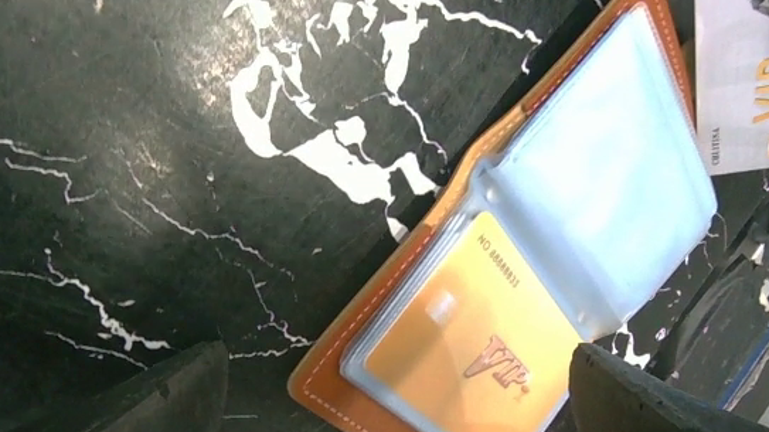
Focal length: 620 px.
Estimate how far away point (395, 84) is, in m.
0.152
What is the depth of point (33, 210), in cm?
11.8
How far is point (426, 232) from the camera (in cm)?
16.9
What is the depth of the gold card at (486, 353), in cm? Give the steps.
Physical span ≈ 5.6 cm
Edge pixels: (429, 428), (540, 283)
Span in pixels = √((540 − 429)² + (428 − 283)²) = 183 px
Depth = focal length × physical span ÷ span in pixels = 620 × 5.6 ÷ 183 = 19.0 cm
